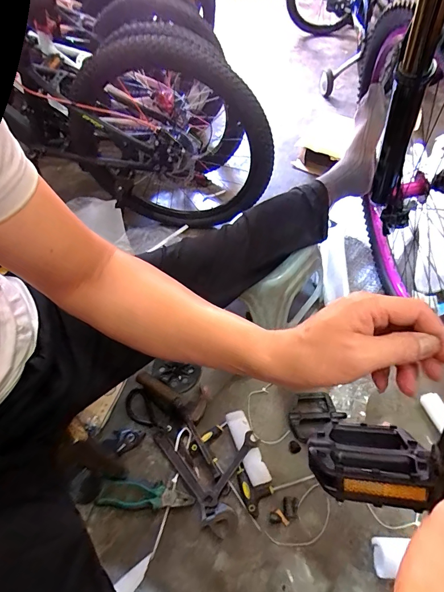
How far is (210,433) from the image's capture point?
0.758m

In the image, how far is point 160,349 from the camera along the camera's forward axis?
0.360 metres

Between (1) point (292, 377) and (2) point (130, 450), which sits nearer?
(1) point (292, 377)

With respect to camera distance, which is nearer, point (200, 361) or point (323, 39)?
point (200, 361)

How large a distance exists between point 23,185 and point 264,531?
69.4 centimetres

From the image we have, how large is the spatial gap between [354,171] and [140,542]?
0.917 metres

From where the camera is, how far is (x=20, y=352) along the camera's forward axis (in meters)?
0.403

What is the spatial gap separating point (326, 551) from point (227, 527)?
0.181 m

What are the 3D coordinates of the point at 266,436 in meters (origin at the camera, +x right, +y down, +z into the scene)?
(0.096, 0.304, 0.764)

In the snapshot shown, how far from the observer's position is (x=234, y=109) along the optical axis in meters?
0.820

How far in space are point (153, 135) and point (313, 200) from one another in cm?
42.4

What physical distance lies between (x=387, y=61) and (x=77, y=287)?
2.491 feet

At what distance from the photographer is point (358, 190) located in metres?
0.882

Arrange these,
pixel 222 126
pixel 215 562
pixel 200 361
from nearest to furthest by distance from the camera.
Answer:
pixel 200 361, pixel 215 562, pixel 222 126

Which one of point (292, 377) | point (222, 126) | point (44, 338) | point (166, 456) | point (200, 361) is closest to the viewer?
point (292, 377)

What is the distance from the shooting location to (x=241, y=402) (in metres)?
0.802

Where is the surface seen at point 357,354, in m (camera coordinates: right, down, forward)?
(0.100, 0.044, 0.263)

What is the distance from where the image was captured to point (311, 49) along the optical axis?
81.94 inches

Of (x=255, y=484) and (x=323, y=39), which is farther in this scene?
(x=323, y=39)

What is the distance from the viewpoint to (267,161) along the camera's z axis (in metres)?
0.906

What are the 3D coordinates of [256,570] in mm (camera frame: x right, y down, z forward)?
(61, 487, 629)

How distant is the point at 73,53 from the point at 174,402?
1.034 metres

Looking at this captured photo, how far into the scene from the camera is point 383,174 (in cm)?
64.0
